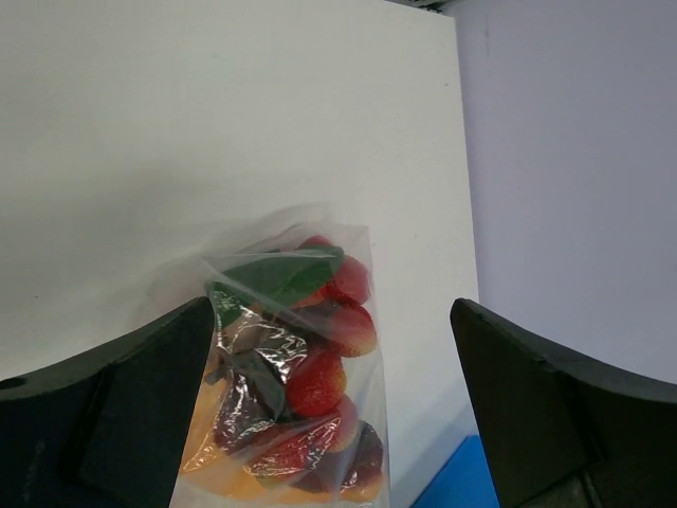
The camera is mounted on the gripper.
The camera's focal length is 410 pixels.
So how far is point x=549, y=50 from point x=402, y=149? In cm, please. A rough figure will do. Don't use digits.
twenty-five centimetres
camera to point x=567, y=187 distance pls
In cm, please. A rough figure will do. Don't use digits.
fifty-six centimetres
camera-to-point x=402, y=149 minus camera-to-point x=618, y=454? In cm, please. A rough figure will do. Don't use digits.
forty-two centimetres
Let me know whether point x=549, y=50 is farther from the camera than 40 centimetres. Answer yes or no.
yes
Which is at a greater distance from the camera, point x=360, y=361 or point x=328, y=422?
point x=360, y=361
How far into the scene is point x=648, y=49, counting from the camera? In cm, please. A rough figure will do. Don't use digits.
forty-seven centimetres
What's the as-the-crow-flies distance from point x=567, y=187 to point x=328, y=422? In cm, please. A rough figure will do. Don't use digits.
forty-nine centimetres
